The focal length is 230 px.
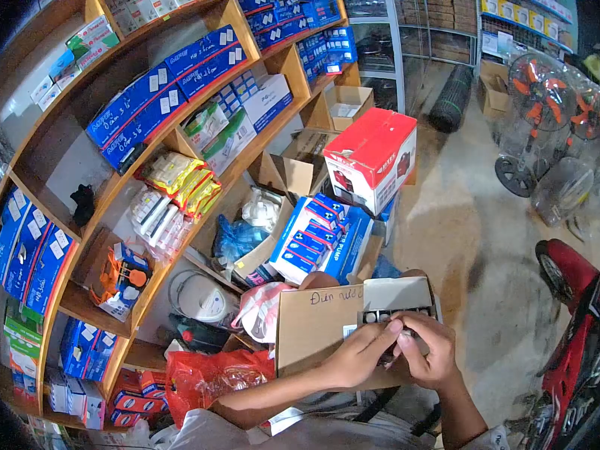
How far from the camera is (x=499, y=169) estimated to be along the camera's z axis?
117.0 centimetres

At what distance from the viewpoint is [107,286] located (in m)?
0.57

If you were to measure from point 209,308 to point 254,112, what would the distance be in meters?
0.80

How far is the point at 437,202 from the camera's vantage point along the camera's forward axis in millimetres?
1207

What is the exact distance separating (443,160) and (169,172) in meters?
1.61

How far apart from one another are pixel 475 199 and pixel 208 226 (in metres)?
1.52

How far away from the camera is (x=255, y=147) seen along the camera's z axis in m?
0.86

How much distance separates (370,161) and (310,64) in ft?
2.50

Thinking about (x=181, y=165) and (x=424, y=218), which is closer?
(x=181, y=165)

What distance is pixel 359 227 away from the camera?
849mm

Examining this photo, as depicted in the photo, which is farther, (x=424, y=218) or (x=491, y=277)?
(x=424, y=218)

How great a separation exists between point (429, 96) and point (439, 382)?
2403 millimetres

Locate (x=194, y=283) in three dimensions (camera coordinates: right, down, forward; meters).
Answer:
(-0.451, 0.250, 0.892)

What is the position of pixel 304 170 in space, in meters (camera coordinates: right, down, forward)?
(0.017, -0.233, 0.967)

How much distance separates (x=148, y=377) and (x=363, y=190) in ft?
3.96

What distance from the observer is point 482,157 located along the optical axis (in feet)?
4.25

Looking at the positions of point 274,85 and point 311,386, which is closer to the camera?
point 311,386

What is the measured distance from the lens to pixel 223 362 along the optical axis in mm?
822

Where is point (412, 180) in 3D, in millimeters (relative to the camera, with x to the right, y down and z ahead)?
(728, -294, 1352)

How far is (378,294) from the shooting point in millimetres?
361

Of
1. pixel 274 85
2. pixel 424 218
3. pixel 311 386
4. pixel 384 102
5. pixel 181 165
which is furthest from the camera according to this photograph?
pixel 384 102

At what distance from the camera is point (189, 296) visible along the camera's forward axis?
2.820ft

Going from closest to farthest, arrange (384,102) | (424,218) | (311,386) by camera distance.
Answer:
1. (311,386)
2. (424,218)
3. (384,102)
